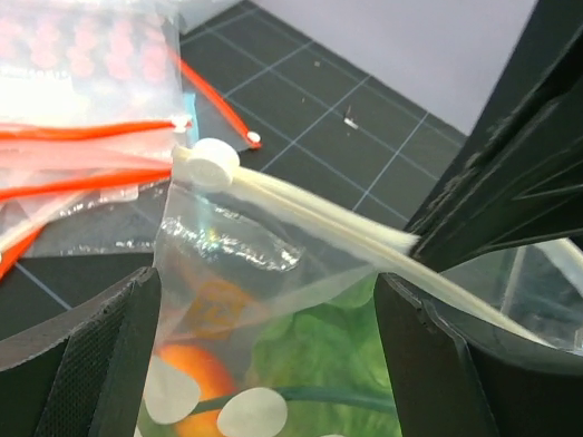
how far away is point (26,339) from point (314,96)
Measure in m. No need to be exact. Just the number. 0.57
Quick one: depth of point (40,98)? Measure in m. No need to be exact. Just the number. 0.44
Measure point (40,98) to point (108,112), straight line. Measure in m. No need to be exact. Just the number. 0.07
Camera-to-point (46,57) range? Measure in m. No need to be exact. Just the number. 0.47
What is the distance between the camera and point (108,112)? Measure in m. No need to be exact. Just the number. 0.46
Could you estimate how far point (314,96) is from the camera? Measure in m. No need to be exact. Just the number. 0.61
please estimate depth for point (26,339)
Measure in m. No need to be exact. Just the number. 0.09
